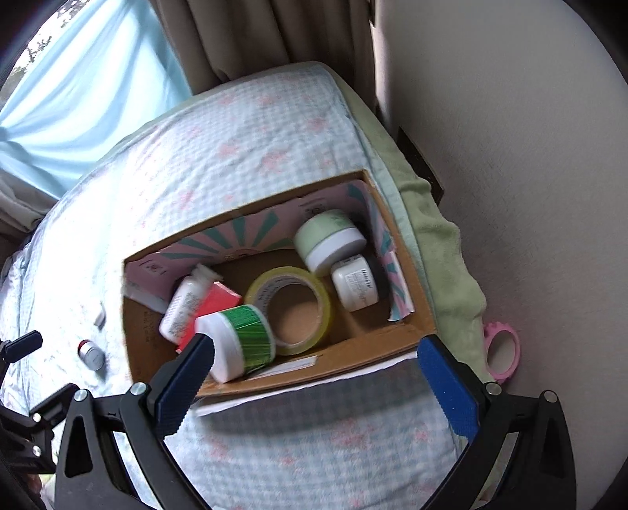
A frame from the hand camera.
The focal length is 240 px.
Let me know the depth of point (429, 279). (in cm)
28 cm
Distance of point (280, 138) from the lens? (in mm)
379 mm
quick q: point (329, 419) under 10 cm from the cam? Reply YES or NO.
NO
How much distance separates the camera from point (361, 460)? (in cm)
21 cm
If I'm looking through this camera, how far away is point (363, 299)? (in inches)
9 in
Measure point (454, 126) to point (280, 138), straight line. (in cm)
35 cm
